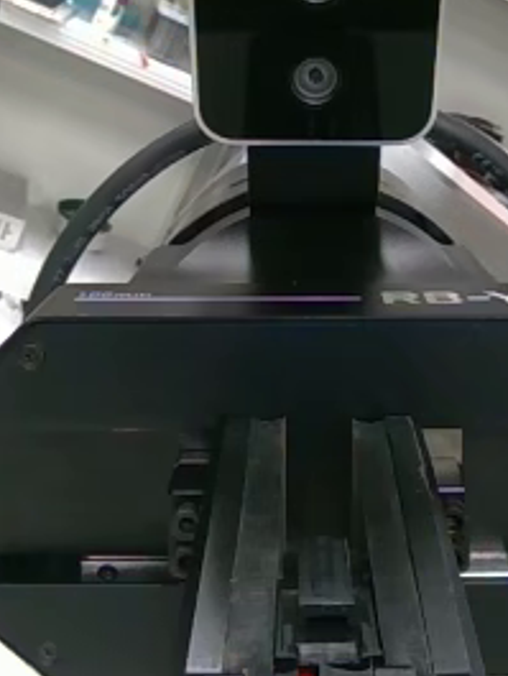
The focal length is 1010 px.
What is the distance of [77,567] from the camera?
0.170m

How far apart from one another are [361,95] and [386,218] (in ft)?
0.127

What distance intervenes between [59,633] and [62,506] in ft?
0.075

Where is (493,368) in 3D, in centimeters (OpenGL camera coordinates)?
(3.7, -0.5, -15.4)

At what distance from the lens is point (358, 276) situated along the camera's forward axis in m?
0.169

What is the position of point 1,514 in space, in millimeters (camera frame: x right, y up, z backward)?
(-40, -28, -167)

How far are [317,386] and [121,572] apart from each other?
0.046 m

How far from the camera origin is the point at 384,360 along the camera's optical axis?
0.500 feet

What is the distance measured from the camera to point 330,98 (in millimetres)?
173

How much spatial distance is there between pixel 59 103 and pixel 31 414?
2.585 meters

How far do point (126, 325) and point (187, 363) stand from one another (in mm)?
11

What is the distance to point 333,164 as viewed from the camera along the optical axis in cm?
19.8

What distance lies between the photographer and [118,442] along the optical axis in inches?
6.33

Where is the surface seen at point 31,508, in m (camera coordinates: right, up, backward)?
(-0.035, -0.027, -0.166)

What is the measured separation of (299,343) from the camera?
152 millimetres

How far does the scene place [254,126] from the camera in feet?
0.582

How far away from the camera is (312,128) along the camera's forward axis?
0.177 meters

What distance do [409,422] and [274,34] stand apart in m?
0.070
